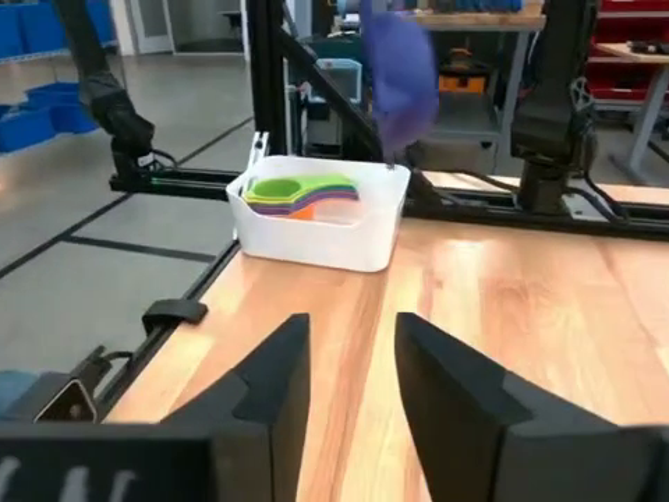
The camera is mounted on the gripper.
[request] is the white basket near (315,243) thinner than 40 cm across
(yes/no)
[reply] Yes.
